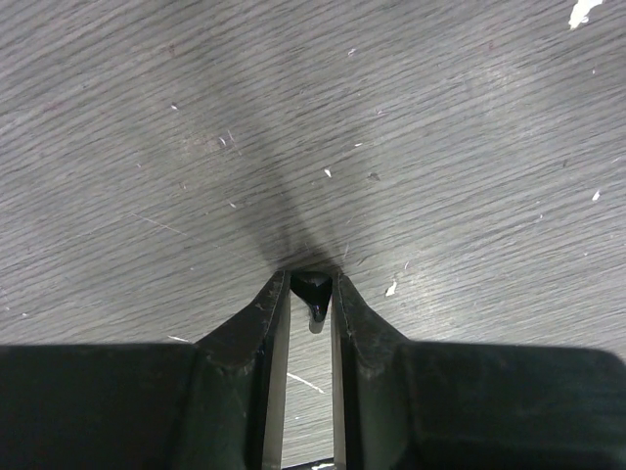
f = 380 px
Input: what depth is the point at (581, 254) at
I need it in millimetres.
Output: I'd say 147 millimetres.
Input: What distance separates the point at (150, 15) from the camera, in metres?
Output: About 0.100 metres from the camera.
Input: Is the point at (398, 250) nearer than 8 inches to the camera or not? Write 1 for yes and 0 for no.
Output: 1
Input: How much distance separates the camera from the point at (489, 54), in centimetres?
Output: Looks like 10.7 centimetres.
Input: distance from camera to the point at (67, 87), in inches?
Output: 4.3 inches, roughly.
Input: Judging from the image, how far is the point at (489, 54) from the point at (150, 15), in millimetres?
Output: Just about 93 millimetres.
